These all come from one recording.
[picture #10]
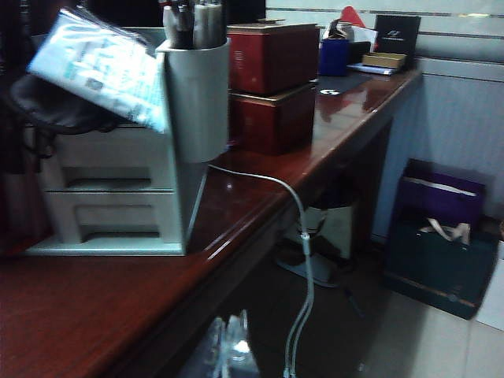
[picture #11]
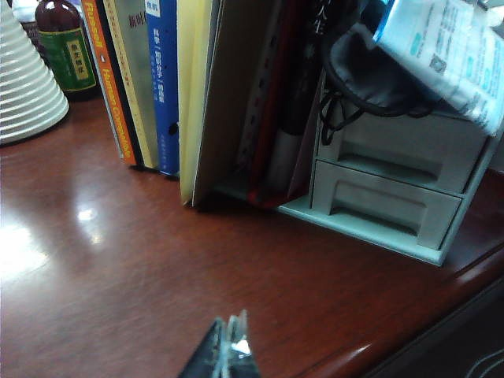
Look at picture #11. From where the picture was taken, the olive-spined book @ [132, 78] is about 34 cm away.
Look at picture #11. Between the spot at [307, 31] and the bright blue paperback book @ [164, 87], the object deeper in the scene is the bright blue paperback book @ [164, 87].
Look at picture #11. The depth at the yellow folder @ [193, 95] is 28 cm.
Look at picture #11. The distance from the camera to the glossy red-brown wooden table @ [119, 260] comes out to 31 cm.
